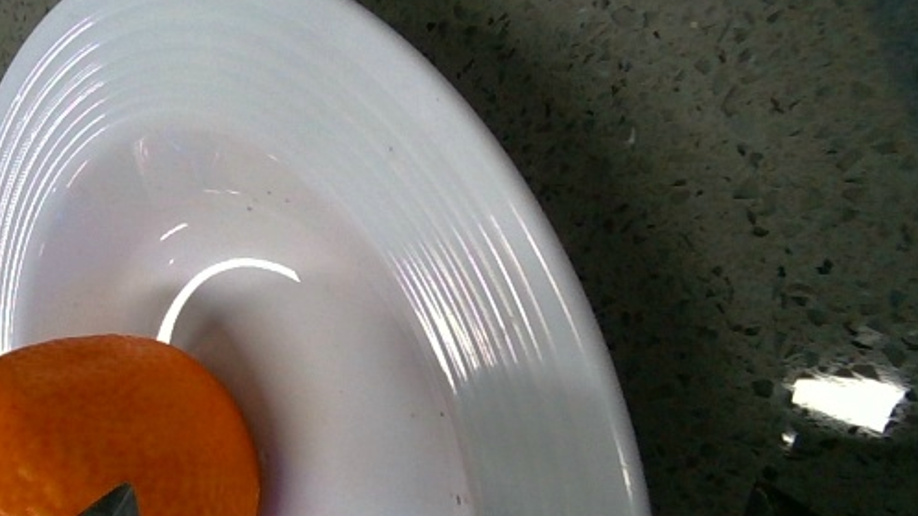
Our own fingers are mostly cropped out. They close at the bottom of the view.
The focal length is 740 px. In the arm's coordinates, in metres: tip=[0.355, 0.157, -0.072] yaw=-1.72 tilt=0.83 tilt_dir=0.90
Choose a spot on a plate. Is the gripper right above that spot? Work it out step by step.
Plate: at (494, 367)
Where the gripper would land: (481, 479)
Offset right in the picture ≈ 0.002 m
Offset up in the picture ≈ 0.018 m
Picture right, in the arm's axes = (cos(yaw), sin(yaw)) = (cos(-1.72), sin(-1.72)) = (-0.149, -0.989)
Picture up, in the arm's axes = (-sin(yaw), cos(yaw)) = (0.989, -0.149)
Move = offset right × picture right + offset up × picture up = 0.002 × (-0.149, -0.989) + 0.018 × (0.989, -0.149) = (0.018, -0.005) m
Target = tip + move = (0.355, 0.157) + (0.018, -0.005) = (0.373, 0.152) m
Distance to move = √(0.018² + (-0.005)²) = 0.019 m
Lined up (within 0.02 m)? 0.019 < 0.02, so yes
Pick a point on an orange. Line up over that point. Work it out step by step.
Orange: at (91, 461)
Where the gripper would land: (481, 479)
Offset right in the picture ≈ -0.074 m
Offset up in the picture ≈ -0.009 m (measured parallel to the ground, though from here the point appears above the landing spot)
Picture right, in the arm's axes = (cos(yaw), sin(yaw)) = (cos(-1.72), sin(-1.72)) = (-0.149, -0.989)
Picture up, in the arm's axes = (-sin(yaw), cos(yaw)) = (0.989, -0.149)
Move = offset right × picture right + offset up × picture up = -0.074 × (-0.149, -0.989) + (-0.009) × (0.989, -0.149) = (0.002, 0.075) m
Target = tip + move = (0.355, 0.157) + (0.002, 0.075) = (0.357, 0.232) m
Distance to move = √(0.002² + 0.075²) = 0.075 m
Lined up to begin with (within 0.02 m)? 0.075 ≥ 0.02, so no
